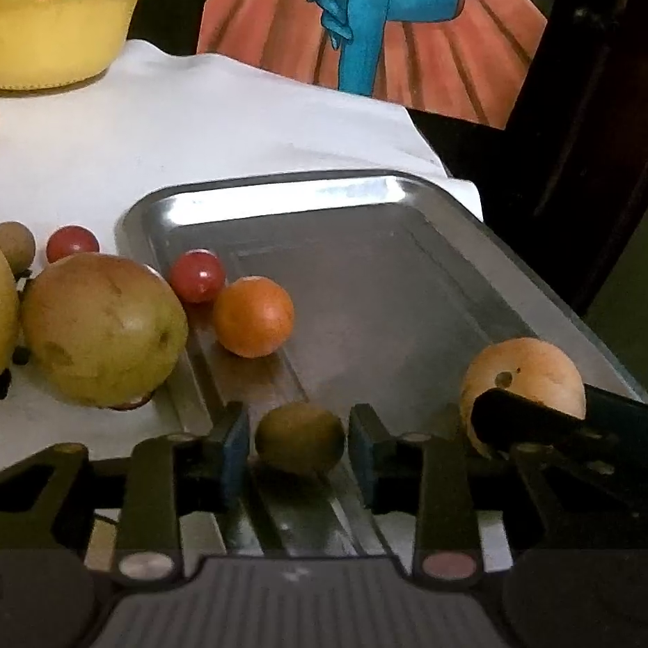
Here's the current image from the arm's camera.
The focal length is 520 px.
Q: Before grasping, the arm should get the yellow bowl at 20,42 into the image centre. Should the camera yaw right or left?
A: Left.
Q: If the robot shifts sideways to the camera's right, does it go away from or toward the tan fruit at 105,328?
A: Away from.
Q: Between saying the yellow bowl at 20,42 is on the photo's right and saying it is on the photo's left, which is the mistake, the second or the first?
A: The first.
